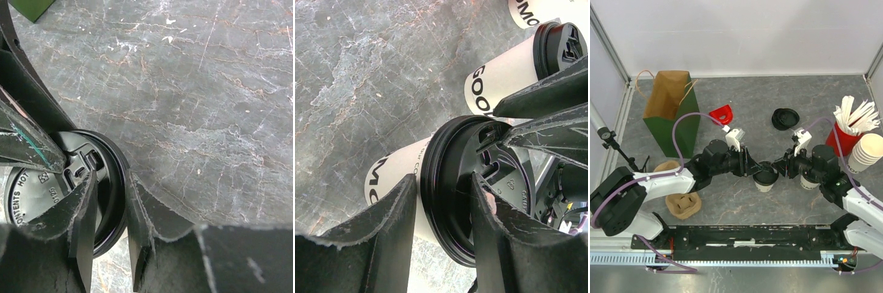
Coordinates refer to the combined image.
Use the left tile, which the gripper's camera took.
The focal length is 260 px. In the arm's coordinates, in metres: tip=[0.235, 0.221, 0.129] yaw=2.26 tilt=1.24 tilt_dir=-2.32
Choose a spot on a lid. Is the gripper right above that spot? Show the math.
Lid: at (34, 195)
Going straight down, the gripper lands at: (113, 178)
Error right in the picture ≈ -0.058 m
Error up in the picture ≈ -0.007 m
Picture right, in the arm's axes = (cos(yaw), sin(yaw)) = (cos(2.26), sin(2.26)) = (-0.636, 0.772)
Picture up, in the arm's axes = (-sin(yaw), cos(yaw)) = (-0.772, -0.636)
Move = error right × picture right + error up × picture up = -0.058 × (-0.636, 0.772) + (-0.007) × (-0.772, -0.636) = (0.042, -0.040) m
Target = tip + move = (0.235, 0.221) + (0.042, -0.040) = (0.277, 0.181) m
Distance to move = √(0.042² + (-0.040)²) = 0.058 m
Lined up (within 0.02 m)? 0.058 ≥ 0.02, so no
